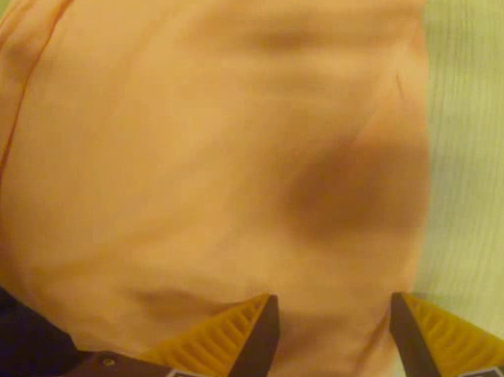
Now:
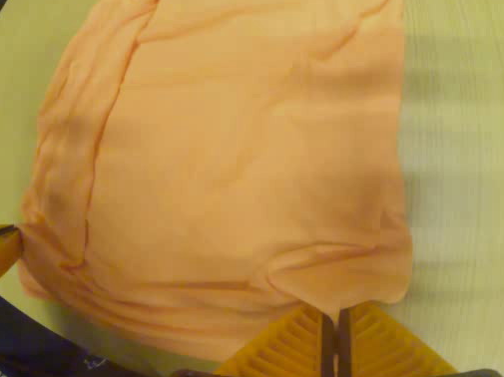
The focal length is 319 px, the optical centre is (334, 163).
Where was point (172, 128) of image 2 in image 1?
out of view
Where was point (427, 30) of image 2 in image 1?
out of view
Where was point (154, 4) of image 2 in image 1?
out of view
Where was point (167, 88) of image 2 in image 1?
out of view
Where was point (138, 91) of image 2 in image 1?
out of view
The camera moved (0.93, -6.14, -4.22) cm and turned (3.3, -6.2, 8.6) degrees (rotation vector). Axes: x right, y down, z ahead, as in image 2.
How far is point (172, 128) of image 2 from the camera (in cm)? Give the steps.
In image 1: out of view, so can't triangulate
Estimated depth ≈ 18.6 cm
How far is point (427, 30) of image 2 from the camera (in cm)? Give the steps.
In image 1: out of view, so can't triangulate
Estimated depth ≈ 18.9 cm
